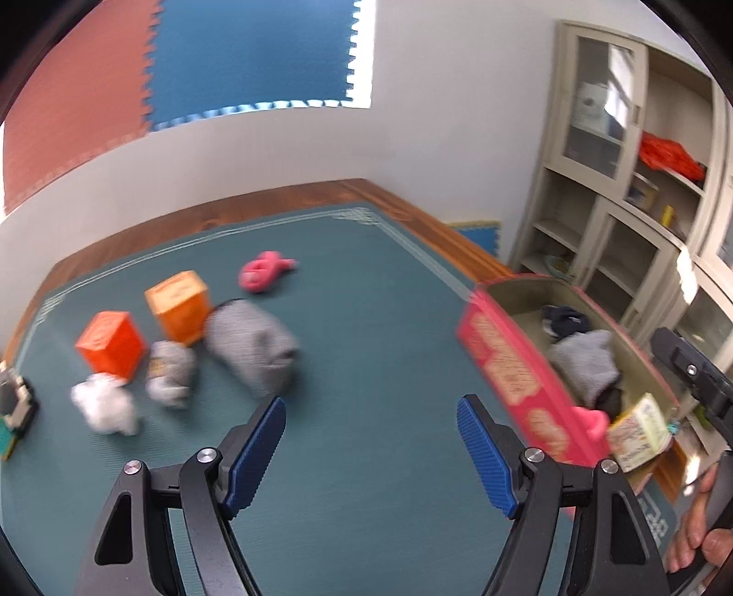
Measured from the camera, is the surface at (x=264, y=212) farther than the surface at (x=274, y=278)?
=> yep
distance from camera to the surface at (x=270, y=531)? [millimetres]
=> 145 millimeters
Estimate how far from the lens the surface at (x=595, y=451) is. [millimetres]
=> 136 millimeters
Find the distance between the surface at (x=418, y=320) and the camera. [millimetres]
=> 315 millimeters
